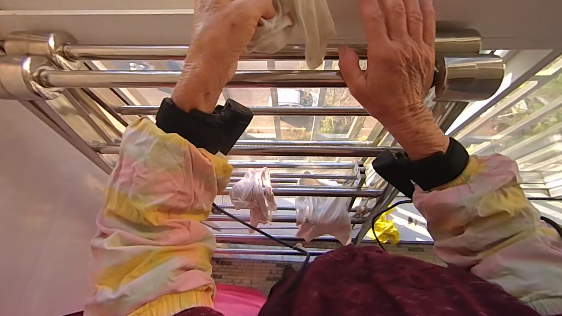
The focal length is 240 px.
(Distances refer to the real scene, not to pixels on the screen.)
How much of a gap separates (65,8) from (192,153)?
1.443 feet

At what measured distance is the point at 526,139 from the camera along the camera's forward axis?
1099 mm

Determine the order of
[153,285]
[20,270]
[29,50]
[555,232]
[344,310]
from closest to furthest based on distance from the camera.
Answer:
[153,285] < [344,310] < [555,232] < [29,50] < [20,270]

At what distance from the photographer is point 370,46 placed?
0.263 meters

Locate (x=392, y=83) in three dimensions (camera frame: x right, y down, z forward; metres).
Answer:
(0.118, -0.079, 0.259)

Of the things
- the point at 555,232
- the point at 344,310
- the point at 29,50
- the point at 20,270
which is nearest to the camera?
the point at 344,310

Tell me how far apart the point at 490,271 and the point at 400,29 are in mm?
263

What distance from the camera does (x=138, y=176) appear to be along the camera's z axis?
20.1 centimetres

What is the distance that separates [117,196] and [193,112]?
9.7 centimetres

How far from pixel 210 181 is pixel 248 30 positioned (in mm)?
141

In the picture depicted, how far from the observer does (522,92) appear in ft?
2.285

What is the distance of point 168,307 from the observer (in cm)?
19.1

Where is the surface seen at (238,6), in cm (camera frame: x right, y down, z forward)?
(-3.5, -12.6, 20.3)

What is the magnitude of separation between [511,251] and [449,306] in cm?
9.7

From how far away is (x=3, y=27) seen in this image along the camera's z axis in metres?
0.345

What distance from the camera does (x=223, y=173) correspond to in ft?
0.805

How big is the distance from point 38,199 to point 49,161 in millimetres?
73

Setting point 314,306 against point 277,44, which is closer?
point 314,306

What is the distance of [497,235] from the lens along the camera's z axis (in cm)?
25.0

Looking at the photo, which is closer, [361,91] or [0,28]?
[361,91]

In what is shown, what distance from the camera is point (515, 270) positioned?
22.6 cm

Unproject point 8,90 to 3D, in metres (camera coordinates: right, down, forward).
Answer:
(-0.333, -0.083, 0.299)

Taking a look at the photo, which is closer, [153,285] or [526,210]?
[153,285]
